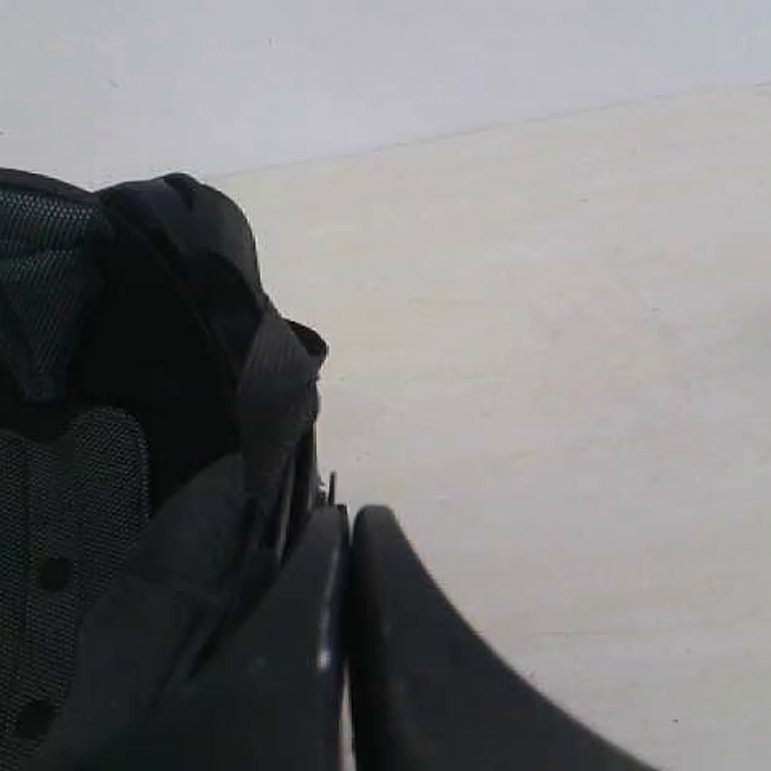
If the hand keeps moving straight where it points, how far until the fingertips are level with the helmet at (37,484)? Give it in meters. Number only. 0.171
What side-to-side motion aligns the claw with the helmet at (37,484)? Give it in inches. 4.7 to the left
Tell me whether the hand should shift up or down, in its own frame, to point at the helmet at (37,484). down
